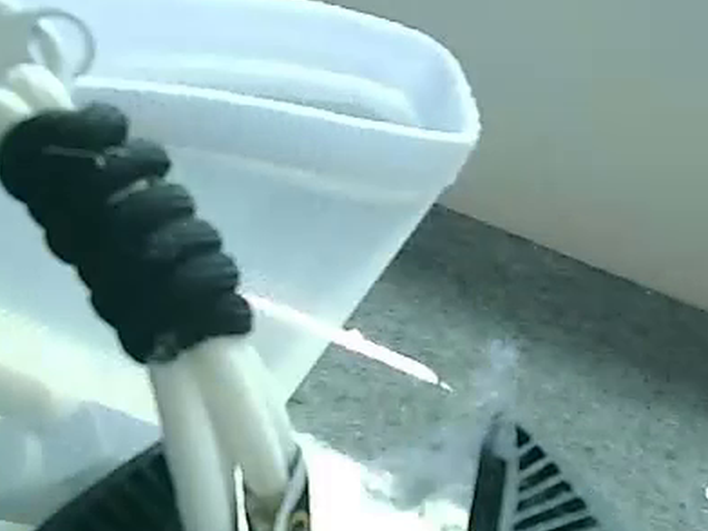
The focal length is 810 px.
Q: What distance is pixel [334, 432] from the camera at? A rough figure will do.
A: About 35 cm
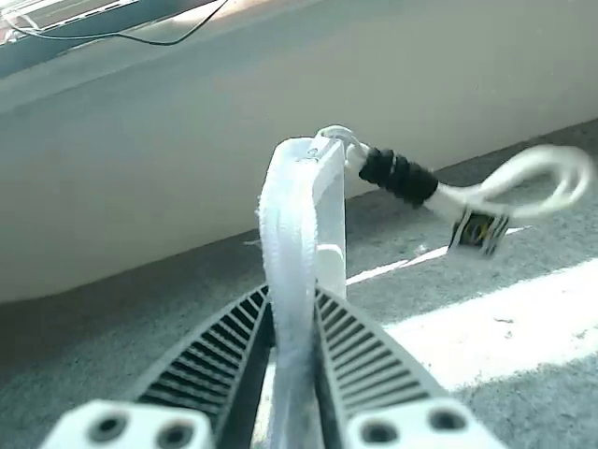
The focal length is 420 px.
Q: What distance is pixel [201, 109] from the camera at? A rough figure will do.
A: About 48 cm
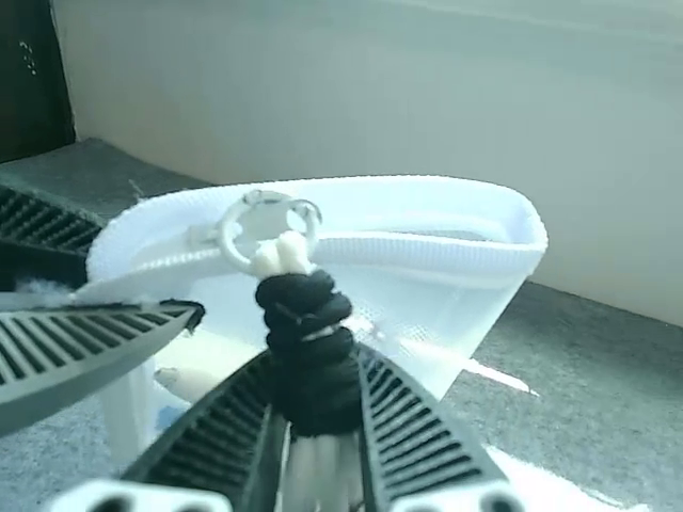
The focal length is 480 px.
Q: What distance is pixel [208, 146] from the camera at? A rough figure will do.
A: About 62 cm
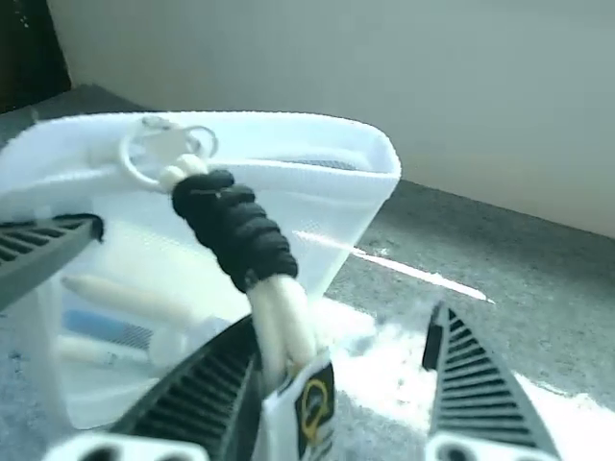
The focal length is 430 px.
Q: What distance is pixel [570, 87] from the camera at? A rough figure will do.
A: About 41 cm
